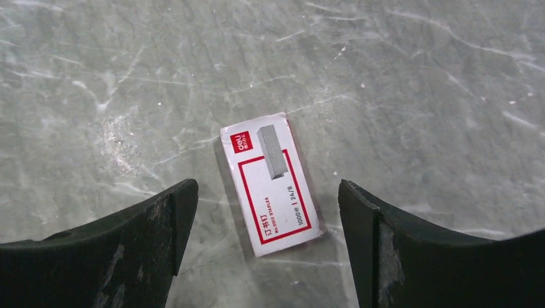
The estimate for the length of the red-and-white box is 7cm.
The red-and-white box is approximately 4cm in width.
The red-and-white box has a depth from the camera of 14cm.
